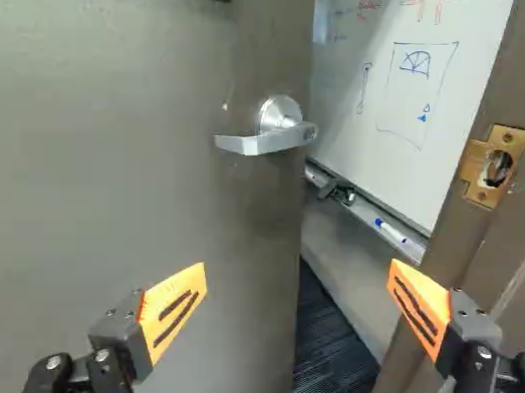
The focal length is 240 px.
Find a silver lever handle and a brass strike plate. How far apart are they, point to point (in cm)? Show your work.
Silver lever handle: at (272, 119), depth ≈ 35.6 cm
Brass strike plate: at (489, 161), depth ≈ 22.4 cm
Gap across the image ≈ 23.5 cm
Depth gap = 35.6 − 22.4 = 13.2 cm
Distance = √(gap across the image² + depth gap²) = √(23.5² + 13.2²) = 27.0 cm
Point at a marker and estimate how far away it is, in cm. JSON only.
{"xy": [379, 223], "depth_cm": 74.8}
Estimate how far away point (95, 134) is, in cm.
23.3
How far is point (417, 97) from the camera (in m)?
0.592
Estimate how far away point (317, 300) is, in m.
1.289
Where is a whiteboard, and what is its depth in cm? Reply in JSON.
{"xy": [409, 34], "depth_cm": 57.7}
